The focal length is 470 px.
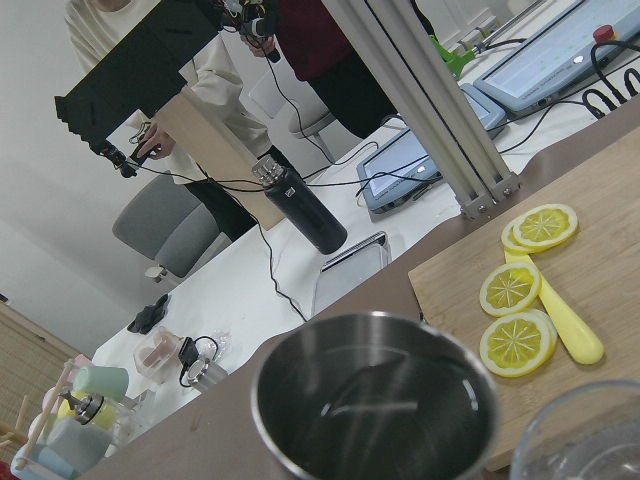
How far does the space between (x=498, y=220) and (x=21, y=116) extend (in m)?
2.454

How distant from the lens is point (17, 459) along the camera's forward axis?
2.558 ft

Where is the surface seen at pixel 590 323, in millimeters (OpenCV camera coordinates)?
(206, 62, 354)

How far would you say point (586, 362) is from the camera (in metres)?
0.331

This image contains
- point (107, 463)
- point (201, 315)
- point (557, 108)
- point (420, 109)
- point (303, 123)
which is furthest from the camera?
point (303, 123)

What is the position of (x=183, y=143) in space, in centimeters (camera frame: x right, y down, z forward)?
(-32.4, -23.5, 110.0)

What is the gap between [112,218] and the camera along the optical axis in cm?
253.4

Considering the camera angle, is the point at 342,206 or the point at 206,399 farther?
the point at 342,206

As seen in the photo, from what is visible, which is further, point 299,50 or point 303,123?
point 303,123

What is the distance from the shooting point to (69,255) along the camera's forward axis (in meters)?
2.584

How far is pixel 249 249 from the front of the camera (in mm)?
1236

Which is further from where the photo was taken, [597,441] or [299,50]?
[299,50]

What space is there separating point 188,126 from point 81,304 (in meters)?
2.073

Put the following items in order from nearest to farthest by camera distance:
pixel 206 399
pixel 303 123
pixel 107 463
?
pixel 206 399, pixel 107 463, pixel 303 123

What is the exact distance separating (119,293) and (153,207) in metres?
0.749

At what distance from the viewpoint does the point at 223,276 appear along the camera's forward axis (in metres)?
1.219

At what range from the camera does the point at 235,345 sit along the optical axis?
0.934 metres

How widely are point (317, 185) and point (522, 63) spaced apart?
21.53 inches

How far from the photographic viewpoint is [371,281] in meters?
0.600

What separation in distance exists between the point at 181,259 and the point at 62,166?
78.7cm

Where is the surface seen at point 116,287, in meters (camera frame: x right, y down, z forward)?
(-1.196, 0.263, 2.726)

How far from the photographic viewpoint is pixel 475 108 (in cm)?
88.8

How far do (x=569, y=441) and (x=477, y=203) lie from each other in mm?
407
